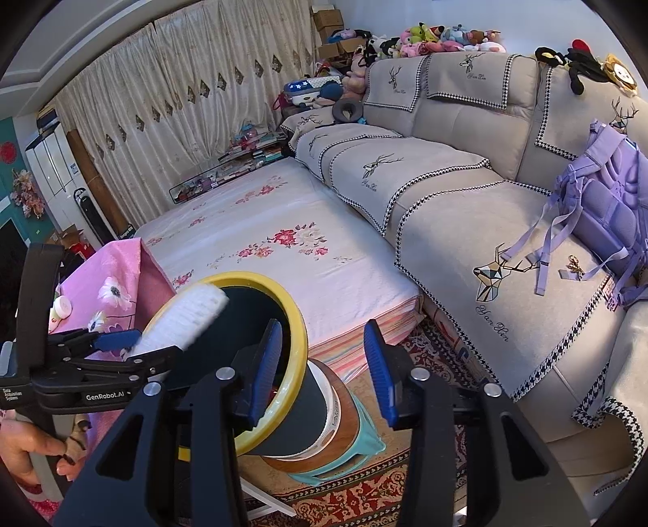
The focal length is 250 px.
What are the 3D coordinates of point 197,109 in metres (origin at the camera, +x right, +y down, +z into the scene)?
(-1.335, -1.672, 2.043)

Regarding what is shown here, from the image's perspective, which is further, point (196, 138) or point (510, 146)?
point (196, 138)

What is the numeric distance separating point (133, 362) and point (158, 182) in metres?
2.94

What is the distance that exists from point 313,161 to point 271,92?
1.45m

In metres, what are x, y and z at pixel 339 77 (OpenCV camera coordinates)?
(0.164, -1.701, 1.783)

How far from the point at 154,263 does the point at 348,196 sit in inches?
35.03

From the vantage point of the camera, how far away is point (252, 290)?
30.2 centimetres

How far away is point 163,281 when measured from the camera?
540mm

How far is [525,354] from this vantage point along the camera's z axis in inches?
13.92

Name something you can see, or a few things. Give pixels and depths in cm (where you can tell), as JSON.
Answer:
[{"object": "floral mattress", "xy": [284, 251], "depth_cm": 114.2}, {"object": "grey sofa", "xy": [466, 195], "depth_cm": 68.3}, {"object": "round brown-and-teal stool", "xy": [344, 438], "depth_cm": 40.6}, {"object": "purple backpack", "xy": [608, 203]}, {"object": "net", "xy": [186, 320]}]

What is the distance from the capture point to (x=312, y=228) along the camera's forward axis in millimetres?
1234

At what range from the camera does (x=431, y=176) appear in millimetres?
781

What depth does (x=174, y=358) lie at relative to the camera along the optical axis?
169 millimetres

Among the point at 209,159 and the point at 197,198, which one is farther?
the point at 209,159

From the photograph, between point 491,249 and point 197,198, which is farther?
point 197,198

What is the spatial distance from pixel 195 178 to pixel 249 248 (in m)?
1.67

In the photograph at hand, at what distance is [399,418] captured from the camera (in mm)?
62

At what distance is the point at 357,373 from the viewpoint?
82.7 cm
